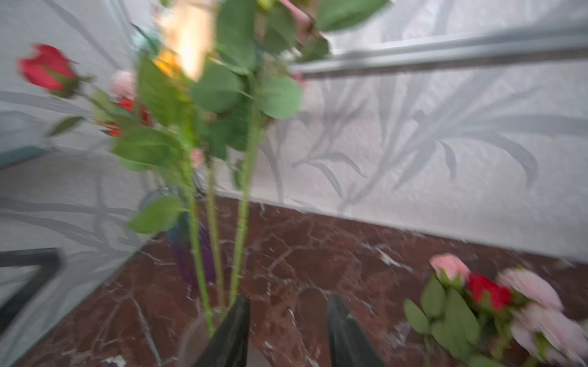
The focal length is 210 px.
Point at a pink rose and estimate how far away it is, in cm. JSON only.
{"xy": [446, 261], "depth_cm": 40.8}
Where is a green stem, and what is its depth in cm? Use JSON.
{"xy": [254, 121], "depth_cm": 17.9}
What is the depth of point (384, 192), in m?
0.545
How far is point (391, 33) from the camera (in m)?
0.373
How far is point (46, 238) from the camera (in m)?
0.511
